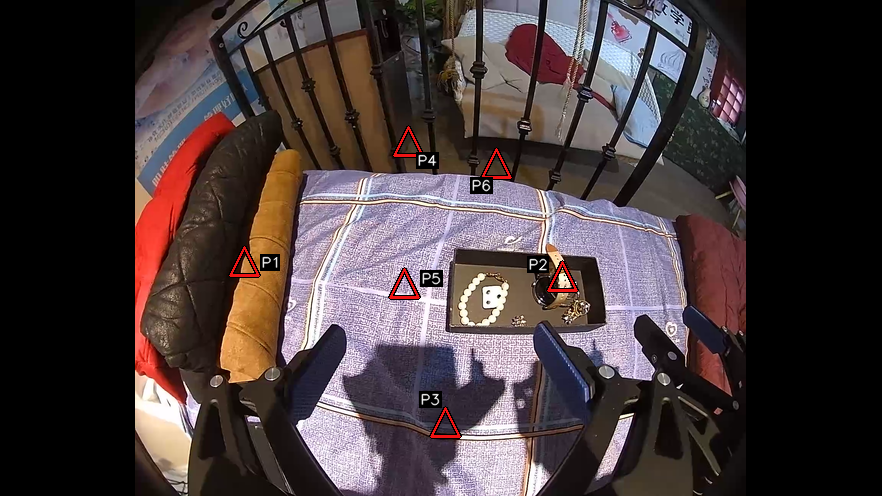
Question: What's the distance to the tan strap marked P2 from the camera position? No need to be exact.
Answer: 24 cm

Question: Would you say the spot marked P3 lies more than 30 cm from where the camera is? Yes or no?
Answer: No

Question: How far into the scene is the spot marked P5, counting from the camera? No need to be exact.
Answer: 30 cm

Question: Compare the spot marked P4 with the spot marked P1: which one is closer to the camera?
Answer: The spot marked P1

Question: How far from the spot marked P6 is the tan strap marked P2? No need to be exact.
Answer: 100 cm

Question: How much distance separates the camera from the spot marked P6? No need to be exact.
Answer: 110 cm

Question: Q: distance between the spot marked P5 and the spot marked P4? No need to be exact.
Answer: 113 cm

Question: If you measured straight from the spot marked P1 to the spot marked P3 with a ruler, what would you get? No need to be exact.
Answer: 33 cm

